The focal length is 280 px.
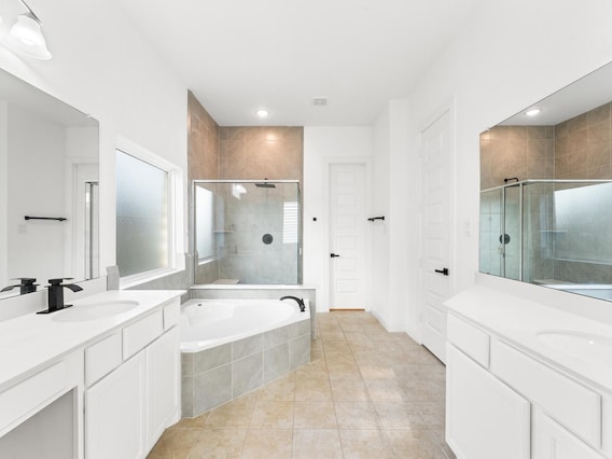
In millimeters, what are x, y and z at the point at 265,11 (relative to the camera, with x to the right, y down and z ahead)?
(-294, -1578, 2002)

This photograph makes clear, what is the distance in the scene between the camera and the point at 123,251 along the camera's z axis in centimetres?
220

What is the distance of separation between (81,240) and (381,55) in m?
2.76

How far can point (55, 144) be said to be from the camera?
1449 millimetres

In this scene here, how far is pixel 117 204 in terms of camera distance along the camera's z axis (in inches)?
84.8

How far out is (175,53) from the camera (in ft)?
8.11

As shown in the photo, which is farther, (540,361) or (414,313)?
(414,313)

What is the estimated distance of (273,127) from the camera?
4228mm

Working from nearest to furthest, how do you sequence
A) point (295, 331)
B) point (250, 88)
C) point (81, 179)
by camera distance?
1. point (81, 179)
2. point (295, 331)
3. point (250, 88)

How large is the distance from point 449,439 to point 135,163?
117 inches

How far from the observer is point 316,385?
224 cm

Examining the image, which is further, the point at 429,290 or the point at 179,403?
the point at 429,290

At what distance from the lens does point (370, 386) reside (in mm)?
2233

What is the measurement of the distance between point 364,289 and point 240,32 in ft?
11.8

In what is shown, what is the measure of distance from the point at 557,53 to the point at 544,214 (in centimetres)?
80

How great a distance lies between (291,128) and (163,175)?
209 centimetres

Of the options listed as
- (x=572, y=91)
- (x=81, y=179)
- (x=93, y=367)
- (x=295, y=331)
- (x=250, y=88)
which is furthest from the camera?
(x=250, y=88)

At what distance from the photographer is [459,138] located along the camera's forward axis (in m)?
2.30

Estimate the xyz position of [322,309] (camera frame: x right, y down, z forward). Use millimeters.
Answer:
(250, 1222, 4230)

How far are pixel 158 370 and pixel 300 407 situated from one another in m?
1.00

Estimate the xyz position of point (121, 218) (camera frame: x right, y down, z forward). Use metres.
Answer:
(-1.48, -0.09, 2.20)

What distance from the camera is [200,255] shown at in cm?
341

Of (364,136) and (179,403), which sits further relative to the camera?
(364,136)
